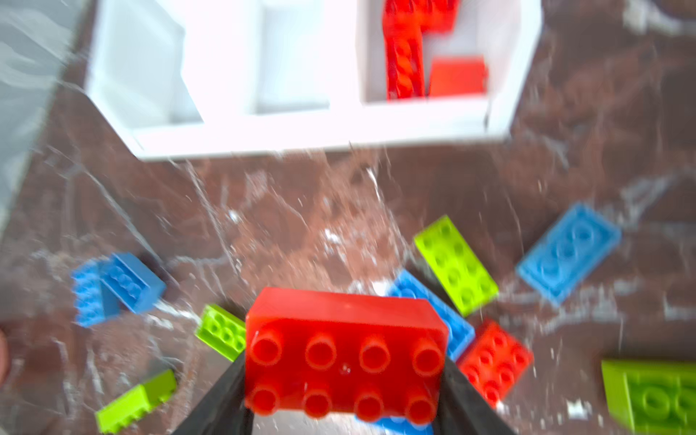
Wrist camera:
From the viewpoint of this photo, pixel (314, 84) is 0.26 meters away.
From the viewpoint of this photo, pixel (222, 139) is 0.23 meters away.
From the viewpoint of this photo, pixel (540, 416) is 0.18 meters away.
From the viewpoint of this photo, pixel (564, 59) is 0.21 meters away.
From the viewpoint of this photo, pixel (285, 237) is 0.25 meters away.
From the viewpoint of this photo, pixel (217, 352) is 0.26 meters away.
